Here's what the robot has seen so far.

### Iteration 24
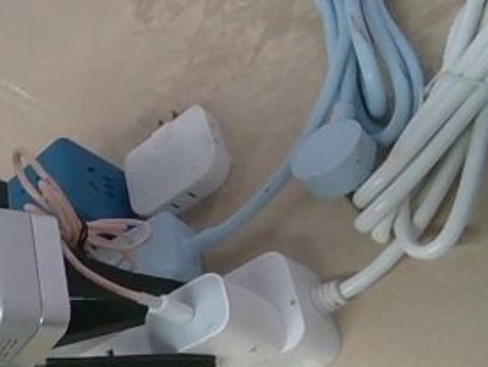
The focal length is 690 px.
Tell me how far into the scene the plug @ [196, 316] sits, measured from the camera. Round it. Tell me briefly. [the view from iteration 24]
Roughly 11 in.
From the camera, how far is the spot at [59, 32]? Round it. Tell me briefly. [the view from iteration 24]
Close to 23 in.

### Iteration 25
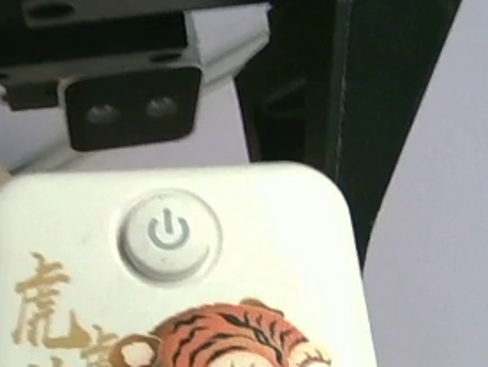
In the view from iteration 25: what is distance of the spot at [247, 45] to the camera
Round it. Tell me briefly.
Its depth is about 31 in.
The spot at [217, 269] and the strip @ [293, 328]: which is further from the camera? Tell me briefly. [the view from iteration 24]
I think the spot at [217, 269].

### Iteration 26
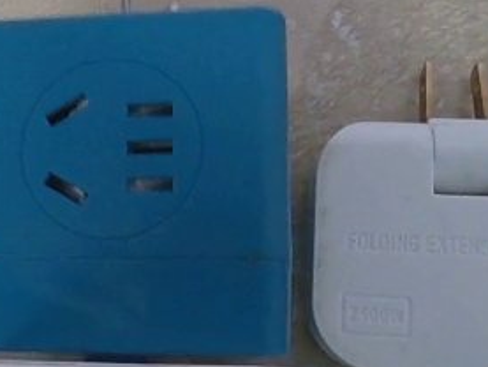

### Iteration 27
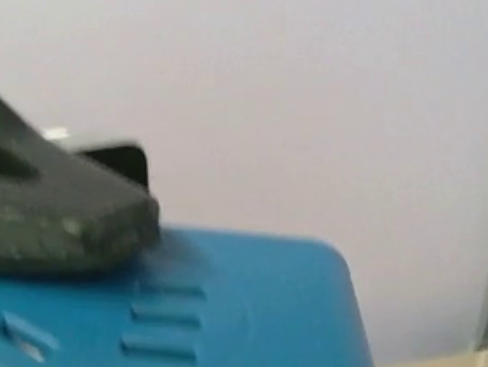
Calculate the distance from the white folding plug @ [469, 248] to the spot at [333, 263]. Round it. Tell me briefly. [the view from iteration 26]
They're about 1 in apart.
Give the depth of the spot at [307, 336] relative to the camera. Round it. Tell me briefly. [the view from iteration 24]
Roughly 12 in.
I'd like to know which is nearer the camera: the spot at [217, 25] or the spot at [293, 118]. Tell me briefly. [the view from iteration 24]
The spot at [293, 118], it seems.
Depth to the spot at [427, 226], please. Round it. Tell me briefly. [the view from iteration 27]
29 in from the camera.
